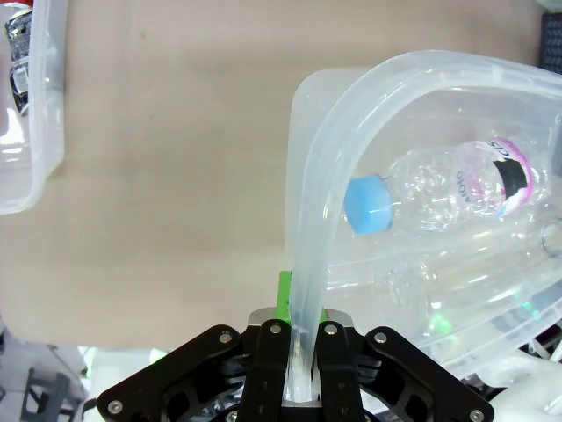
Question: depth of pixel (125, 168)
(A) 0.330 m
(B) 1.413 m
(C) 0.683 m
(D) 0.159 m
Answer: A

Question: hey which is further back, pixel (45, 371) or pixel (23, 242)
(A) pixel (23, 242)
(B) pixel (45, 371)
Answer: B

Question: Is it more than 0.2 m from the camera to pixel (68, 275)?
(A) Yes
(B) No
Answer: A

Question: camera to pixel (179, 102) distance pls
(A) 0.314 m
(B) 0.594 m
Answer: A

Question: Need depth of pixel (189, 257) from the camera.
(A) 0.388 m
(B) 0.592 m
Answer: A

Question: For this image, determine the depth of pixel (179, 274).
(A) 0.785 m
(B) 0.396 m
Answer: B

Question: Next, the distance between pixel (179, 274) and pixel (179, 102).
(A) 0.100 m
(B) 0.215 m
(C) 0.147 m
Answer: B

